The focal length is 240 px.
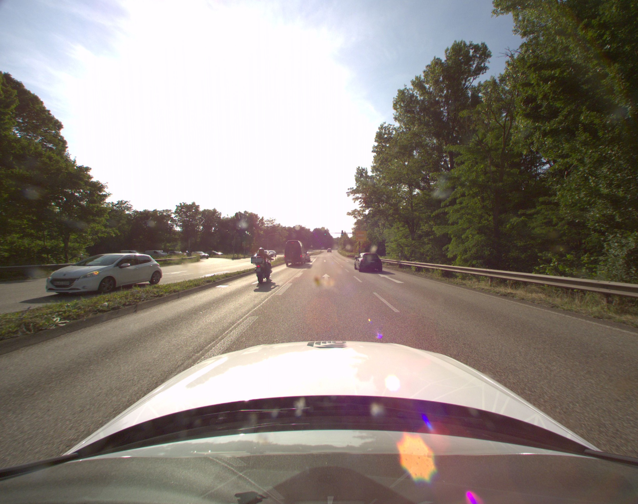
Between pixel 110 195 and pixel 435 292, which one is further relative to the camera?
pixel 110 195

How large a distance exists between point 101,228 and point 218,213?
5253cm

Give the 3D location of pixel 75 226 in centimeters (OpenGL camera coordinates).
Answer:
(-1935, 187, -1862)

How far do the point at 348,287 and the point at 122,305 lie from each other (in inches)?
296

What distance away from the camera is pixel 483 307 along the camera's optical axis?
6.29 meters

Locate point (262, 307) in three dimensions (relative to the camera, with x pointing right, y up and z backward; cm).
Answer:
(-171, -157, -672)

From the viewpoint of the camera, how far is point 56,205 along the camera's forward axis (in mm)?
20978

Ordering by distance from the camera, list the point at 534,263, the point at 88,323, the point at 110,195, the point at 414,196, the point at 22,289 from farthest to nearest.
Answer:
the point at 414,196, the point at 110,195, the point at 534,263, the point at 22,289, the point at 88,323

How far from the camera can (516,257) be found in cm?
1260

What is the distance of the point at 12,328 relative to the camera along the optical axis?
167 inches

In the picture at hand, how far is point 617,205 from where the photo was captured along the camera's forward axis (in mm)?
7147

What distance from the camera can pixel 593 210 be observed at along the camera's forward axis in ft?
24.3

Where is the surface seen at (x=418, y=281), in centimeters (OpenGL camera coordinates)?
(474, -153, -1187)

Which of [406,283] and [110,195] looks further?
[110,195]

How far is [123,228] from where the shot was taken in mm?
72574

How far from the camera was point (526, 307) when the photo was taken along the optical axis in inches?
246

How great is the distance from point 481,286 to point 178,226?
7383cm

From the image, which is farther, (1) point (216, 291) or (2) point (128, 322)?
(1) point (216, 291)

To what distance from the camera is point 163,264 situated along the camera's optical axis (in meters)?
11.8

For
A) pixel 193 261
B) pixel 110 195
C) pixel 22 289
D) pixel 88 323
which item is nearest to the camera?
pixel 88 323

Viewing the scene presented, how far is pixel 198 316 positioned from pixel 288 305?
7.53 feet

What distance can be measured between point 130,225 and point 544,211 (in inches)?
3499

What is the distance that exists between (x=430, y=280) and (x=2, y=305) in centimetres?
1565
